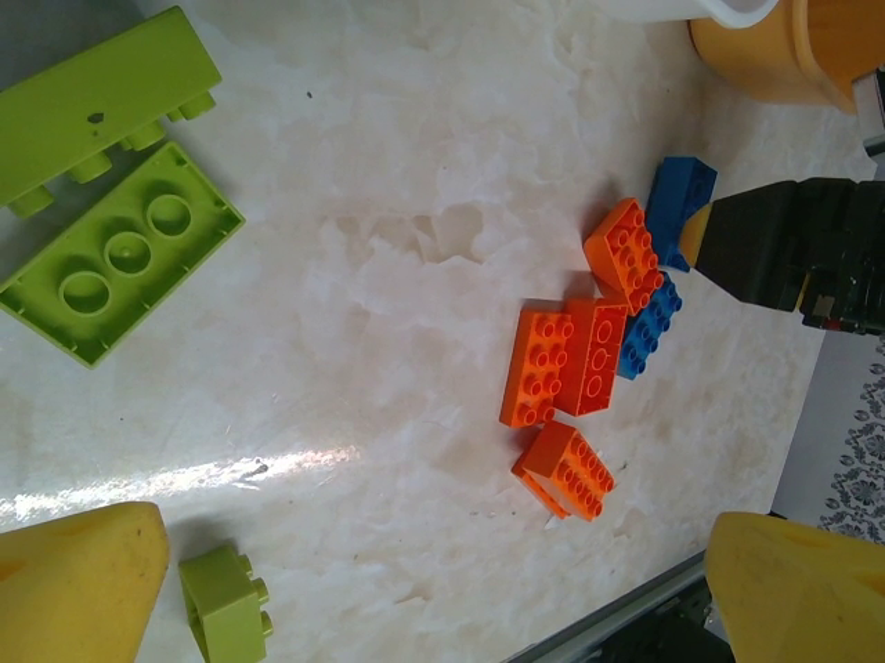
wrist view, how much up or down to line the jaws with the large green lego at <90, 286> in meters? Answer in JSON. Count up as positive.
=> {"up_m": 0.017}
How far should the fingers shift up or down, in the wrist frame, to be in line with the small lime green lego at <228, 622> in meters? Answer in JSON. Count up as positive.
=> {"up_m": -0.099}
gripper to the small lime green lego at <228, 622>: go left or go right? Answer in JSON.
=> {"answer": "left"}
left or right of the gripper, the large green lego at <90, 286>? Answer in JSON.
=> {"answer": "left"}
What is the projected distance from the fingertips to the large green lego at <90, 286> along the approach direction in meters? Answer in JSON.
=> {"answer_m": 0.075}
